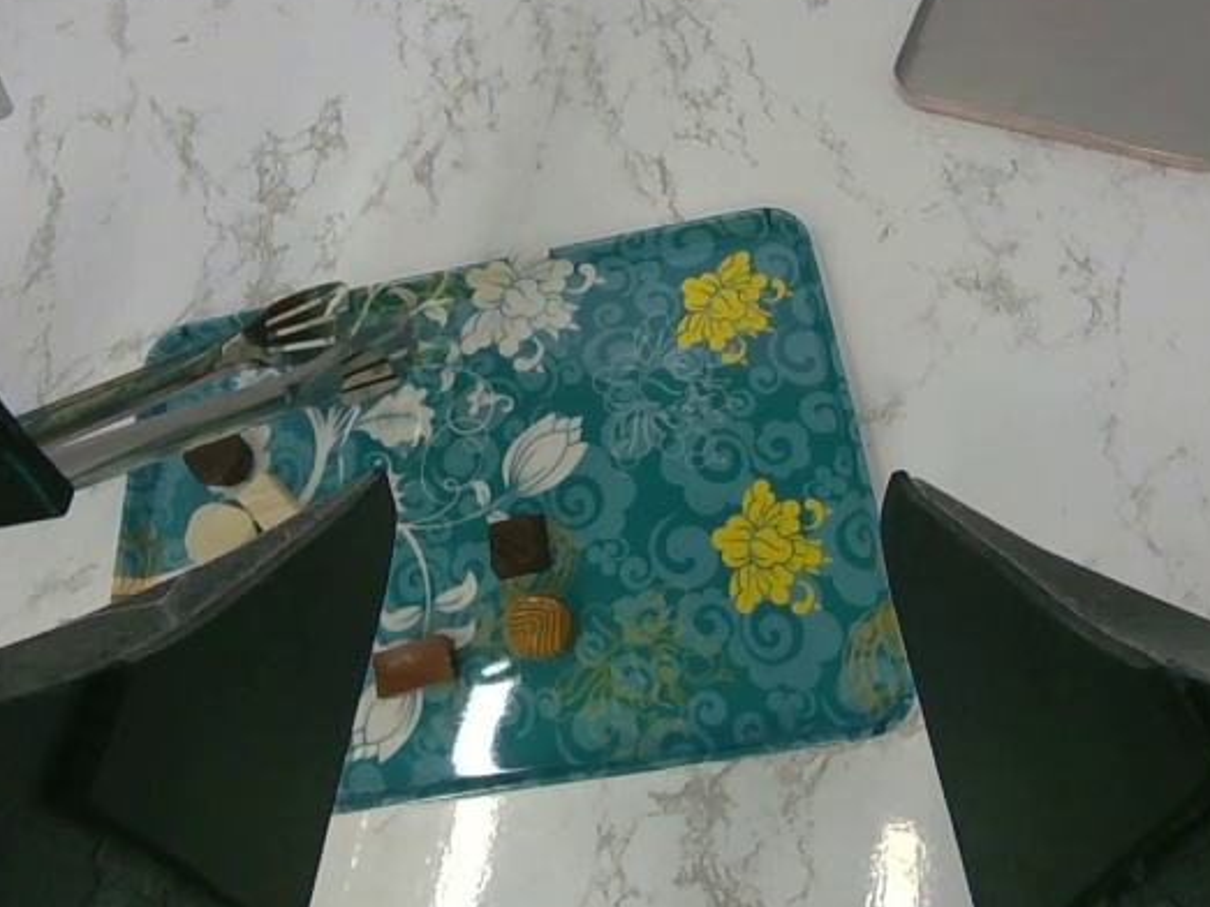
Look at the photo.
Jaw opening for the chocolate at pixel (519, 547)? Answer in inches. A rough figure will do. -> Just about 1 inch.
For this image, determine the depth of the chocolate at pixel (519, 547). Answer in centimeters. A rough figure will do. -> Close to 42 centimeters.
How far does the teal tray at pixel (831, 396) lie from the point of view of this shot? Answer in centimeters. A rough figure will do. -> About 44 centimeters.
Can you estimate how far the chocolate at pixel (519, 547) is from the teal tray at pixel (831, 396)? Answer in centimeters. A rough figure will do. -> roughly 17 centimeters
